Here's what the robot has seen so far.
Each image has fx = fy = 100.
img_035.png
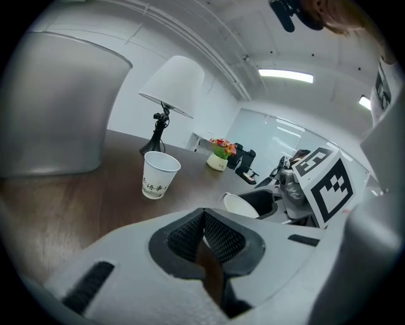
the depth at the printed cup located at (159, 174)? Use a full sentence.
The camera sees the printed cup located at (159, 174) at a depth of 16.1 centimeters.
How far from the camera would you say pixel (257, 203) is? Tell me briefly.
The distance between the lens and pixel (257, 203) is 16.8 centimeters.
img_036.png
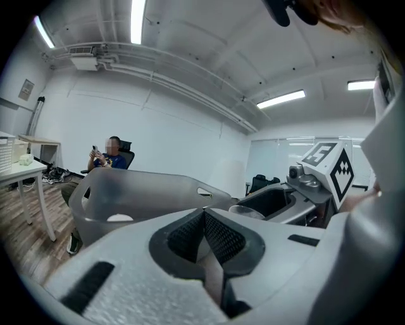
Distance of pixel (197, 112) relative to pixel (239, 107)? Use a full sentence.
Taking depth into account, pixel (239, 107) and pixel (197, 112) are 168.5 centimeters apart.
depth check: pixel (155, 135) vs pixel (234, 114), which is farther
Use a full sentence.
Of pixel (155, 135) and pixel (234, 114), the one sitting further away is pixel (234, 114).
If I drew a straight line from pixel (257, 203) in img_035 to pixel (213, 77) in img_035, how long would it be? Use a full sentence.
The distance from pixel (257, 203) in img_035 to pixel (213, 77) in img_035 is 329.0 centimeters.
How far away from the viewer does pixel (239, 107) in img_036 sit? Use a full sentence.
The distance from the camera to pixel (239, 107) in img_036 is 308.8 centimeters.
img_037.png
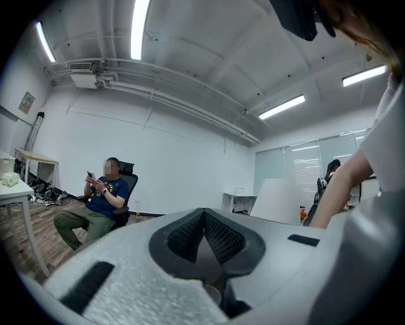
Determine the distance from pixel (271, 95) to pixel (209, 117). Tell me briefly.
Straight-line distance, pixel (271, 95) to pixel (209, 117): 184.0 centimeters.
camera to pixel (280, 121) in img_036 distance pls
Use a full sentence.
From the lens, pixel (280, 121) in img_036 is about 242.3 centimeters away.
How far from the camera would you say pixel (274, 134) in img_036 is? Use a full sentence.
Along the camera's viewing axis, pixel (274, 134) in img_036 is 259.3 centimeters out.
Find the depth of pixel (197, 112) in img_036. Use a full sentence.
The camera sees pixel (197, 112) in img_036 at a depth of 264.8 centimeters.
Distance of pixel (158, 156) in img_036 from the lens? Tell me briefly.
Pixel (158, 156) in img_036 sits 228.7 centimeters from the camera.
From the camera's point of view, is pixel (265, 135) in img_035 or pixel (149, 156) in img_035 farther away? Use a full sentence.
Between pixel (149, 156) in img_035 and pixel (265, 135) in img_035, the one lying at greater depth is pixel (265, 135) in img_035.
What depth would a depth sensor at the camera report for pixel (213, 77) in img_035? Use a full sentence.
The distance from the camera to pixel (213, 77) in img_035 is 221.1 centimeters.
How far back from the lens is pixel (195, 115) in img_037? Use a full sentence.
Seen from the camera, pixel (195, 115) in img_037 lies at a depth of 234.5 centimeters.
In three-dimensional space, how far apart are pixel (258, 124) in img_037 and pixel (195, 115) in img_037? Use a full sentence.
The straight-line distance between pixel (258, 124) in img_037 and pixel (195, 115) in img_037 is 255.3 centimeters.
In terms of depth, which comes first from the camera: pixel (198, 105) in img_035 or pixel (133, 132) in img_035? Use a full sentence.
The nearer to the camera, of pixel (198, 105) in img_035 and pixel (133, 132) in img_035, is pixel (133, 132) in img_035.
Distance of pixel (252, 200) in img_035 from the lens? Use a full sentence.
Relative to the camera, pixel (252, 200) in img_035 sits at a depth of 17.5 centimeters.
